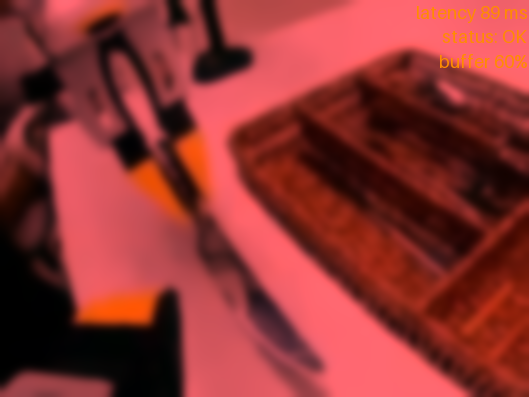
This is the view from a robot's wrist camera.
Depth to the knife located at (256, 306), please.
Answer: 20.4 cm.
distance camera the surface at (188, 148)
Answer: 27.0 cm.
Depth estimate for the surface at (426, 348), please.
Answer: 24.4 cm.
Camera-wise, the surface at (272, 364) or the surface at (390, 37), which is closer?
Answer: The surface at (272, 364).
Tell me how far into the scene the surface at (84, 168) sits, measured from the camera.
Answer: 52.6 cm.
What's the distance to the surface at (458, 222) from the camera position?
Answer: 28.3 cm.
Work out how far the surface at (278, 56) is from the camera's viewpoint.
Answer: 63.9 cm.
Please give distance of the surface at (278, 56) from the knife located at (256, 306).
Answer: 51.3 cm.
